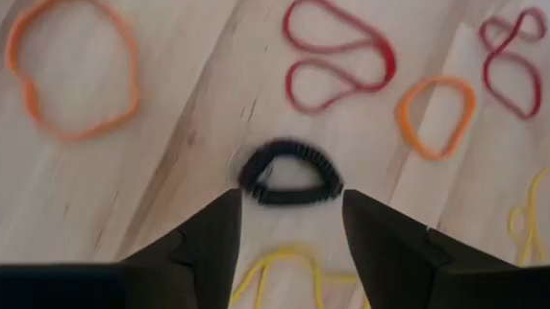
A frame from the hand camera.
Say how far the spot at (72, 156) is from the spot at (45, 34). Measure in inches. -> 2.1 in
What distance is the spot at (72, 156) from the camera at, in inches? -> 5.3 in
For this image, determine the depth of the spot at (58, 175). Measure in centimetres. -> 13.2 cm
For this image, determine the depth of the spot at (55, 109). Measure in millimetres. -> 130 mm
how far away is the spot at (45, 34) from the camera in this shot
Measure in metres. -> 0.127 m
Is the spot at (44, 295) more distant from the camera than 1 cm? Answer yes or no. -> yes
